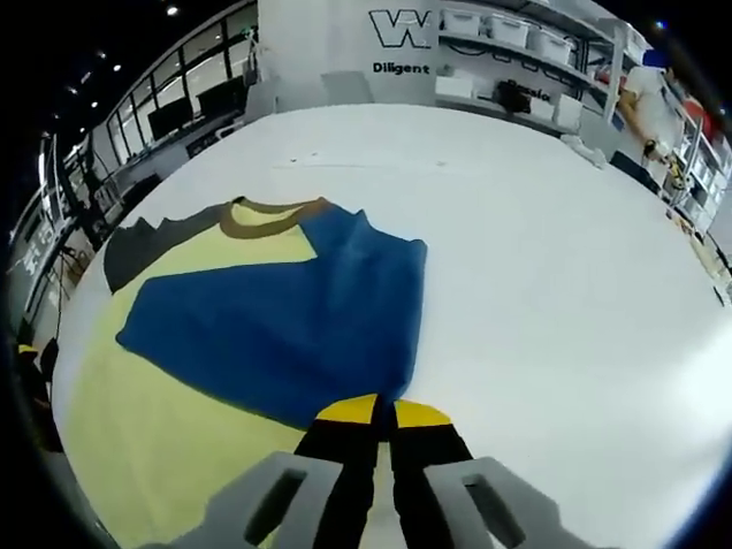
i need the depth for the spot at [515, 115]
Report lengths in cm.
Approx. 127.3 cm
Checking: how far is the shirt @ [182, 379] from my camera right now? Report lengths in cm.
Approx. 12.4 cm
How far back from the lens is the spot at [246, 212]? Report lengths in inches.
Approx. 9.8 in
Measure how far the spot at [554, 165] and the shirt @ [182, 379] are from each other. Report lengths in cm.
Approx. 65.2 cm
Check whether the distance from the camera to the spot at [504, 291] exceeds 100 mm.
Yes
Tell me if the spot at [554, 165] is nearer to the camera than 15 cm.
No
